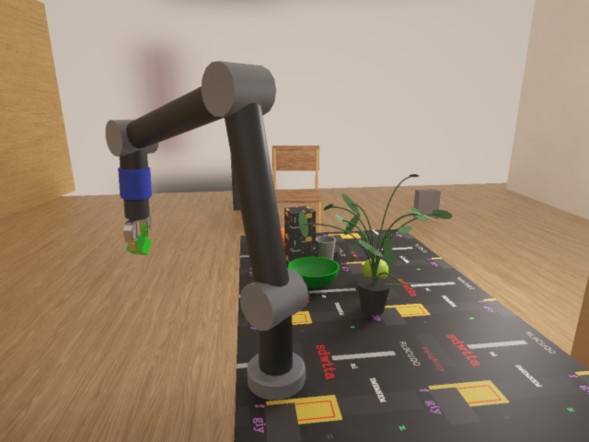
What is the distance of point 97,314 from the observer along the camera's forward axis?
7.430ft

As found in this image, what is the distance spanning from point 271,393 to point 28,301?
2.42 metres

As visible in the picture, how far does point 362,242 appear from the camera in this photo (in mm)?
870

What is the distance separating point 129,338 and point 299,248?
4.452 feet

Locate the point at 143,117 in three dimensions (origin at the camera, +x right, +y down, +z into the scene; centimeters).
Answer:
(-31.2, -21.4, 79.0)

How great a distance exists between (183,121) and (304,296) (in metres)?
0.38

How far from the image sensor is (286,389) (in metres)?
0.66

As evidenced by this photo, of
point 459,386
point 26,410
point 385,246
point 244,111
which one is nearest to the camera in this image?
point 244,111

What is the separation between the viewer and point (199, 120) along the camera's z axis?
26.43 inches

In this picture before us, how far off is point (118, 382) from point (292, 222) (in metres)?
1.20

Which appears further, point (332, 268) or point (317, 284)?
point (332, 268)

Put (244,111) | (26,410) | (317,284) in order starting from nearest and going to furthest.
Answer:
1. (244,111)
2. (317,284)
3. (26,410)

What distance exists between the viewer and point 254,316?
64.3cm

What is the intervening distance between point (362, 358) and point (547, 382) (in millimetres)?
337

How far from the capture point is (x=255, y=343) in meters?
0.83

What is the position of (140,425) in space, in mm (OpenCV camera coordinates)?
(-590, 784, 1466)

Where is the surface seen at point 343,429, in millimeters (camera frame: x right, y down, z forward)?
(78, 330, 606)

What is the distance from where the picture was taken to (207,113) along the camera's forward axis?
2.119 ft

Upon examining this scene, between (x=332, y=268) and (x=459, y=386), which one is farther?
(x=332, y=268)

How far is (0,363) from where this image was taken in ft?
6.01

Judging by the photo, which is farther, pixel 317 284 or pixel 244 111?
pixel 317 284

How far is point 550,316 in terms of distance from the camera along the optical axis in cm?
222.1

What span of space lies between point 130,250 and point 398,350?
0.67 metres
